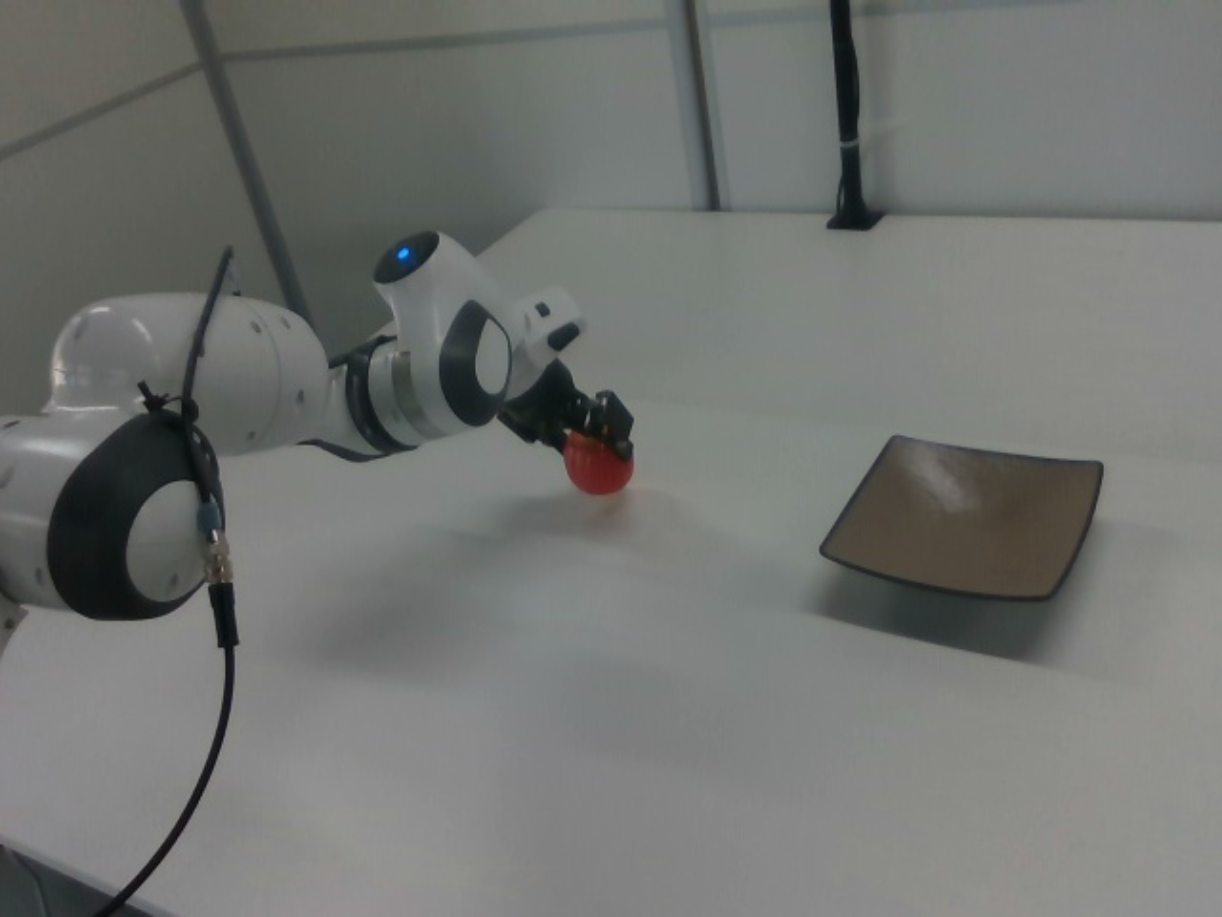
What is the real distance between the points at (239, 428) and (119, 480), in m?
0.14
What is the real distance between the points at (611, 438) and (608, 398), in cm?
5.8
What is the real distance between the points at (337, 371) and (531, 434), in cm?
28.7
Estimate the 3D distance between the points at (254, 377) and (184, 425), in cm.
7.9
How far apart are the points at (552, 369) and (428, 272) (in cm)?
18.9
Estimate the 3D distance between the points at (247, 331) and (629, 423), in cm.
51.6
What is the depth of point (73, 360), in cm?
68.8
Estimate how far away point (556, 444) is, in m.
1.26
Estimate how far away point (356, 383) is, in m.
1.00
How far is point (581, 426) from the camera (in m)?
1.19
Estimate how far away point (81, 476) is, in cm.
61.3
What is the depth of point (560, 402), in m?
1.15
